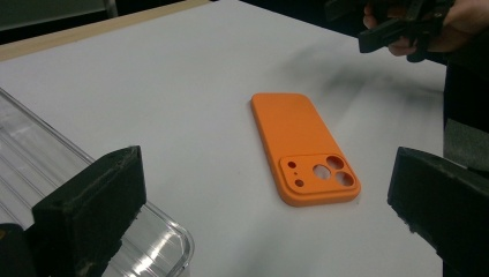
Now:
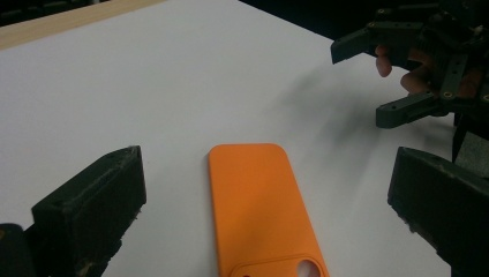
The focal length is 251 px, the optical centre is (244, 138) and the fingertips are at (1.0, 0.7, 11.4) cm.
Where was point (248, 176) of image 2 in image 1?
[283, 111]
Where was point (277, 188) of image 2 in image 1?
[306, 119]
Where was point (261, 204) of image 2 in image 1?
[295, 127]
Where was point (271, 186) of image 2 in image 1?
[301, 118]
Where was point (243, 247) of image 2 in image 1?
[286, 147]
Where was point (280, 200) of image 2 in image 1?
[309, 125]
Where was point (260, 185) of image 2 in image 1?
[292, 117]
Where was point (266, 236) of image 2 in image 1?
[301, 143]
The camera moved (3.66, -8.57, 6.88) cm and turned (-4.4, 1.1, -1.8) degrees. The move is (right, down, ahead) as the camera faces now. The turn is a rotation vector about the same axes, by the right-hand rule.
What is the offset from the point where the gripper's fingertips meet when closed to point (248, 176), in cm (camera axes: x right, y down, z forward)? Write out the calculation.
In image 1: (283, 111)
Lens distortion: small
Without the rotation = (283, 111) rotated by (4.4, -1.1, 1.8) degrees = (280, 93)
Disparity in y = 93 - 176 = -83 px
Pixels from centre = 93 - 138 = -45 px
Depth = (focal length × move down - pixels from centre × move ahead) / disparity = (251 × (-8.57) - (-45) × 6.88) / (-83) = (-2151.07 - (-309.6)) / (-83) = -1841.47 / (-83) = 22.2 cm
Right of the camera = (x - centre x) × depth / focal length = (248 - 244) × 22.2 / 251 = 0.4 cm
Down from the camera = (y - centre y) × depth / focal length = (176 - 138) × 22.2 / 251 = 3.4 cm
Offset = (right, down, depth) - fingertips = (0.4, 3.4, 22.2) - (1.0, 0.7, 11.4) = (-0.6, 2.7, 10.8) cm
Would closing now pinch that exact spot? no
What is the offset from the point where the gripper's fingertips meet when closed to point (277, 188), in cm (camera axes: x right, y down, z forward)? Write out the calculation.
In image 1: (306, 119)
Lens distortion: small
Without the rotation = (306, 119) rotated by (4.4, -1.1, 1.8) degrees = (302, 101)
Disparity in y = 101 - 188 = -87 px
Pixels from centre = 101 - 138 = -37 px
Depth = (focal length × move down - pixels from centre × move ahead) / disparity = (251 × (-8.57) - (-37) × 6.88) / (-87) = (-2151.07 - (-254.56)) / (-87) = -1896.51 / (-87) = 21.8 cm
Right of the camera = (x - centre x) × depth / focal length = (277 - 244) × 21.8 / 251 = 2.9 cm
Down from the camera = (y - centre y) × depth / focal length = (188 - 138) × 21.8 / 251 = 4.3 cm
Offset = (right, down, depth) - fingertips = (2.9, 4.3, 21.8) - (1.0, 0.7, 11.4) = (1.9, 3.6, 10.4) cm
Would closing now pinch that exact spot? no
